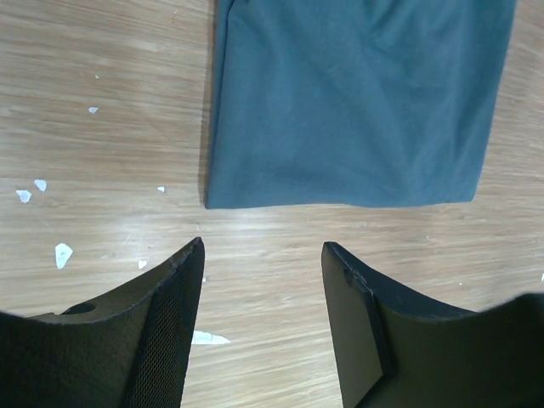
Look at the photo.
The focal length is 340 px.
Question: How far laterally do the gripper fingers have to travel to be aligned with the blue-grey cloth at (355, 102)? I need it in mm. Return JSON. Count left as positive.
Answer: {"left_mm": -68}

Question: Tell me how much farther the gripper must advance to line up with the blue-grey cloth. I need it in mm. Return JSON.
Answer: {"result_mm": 142}

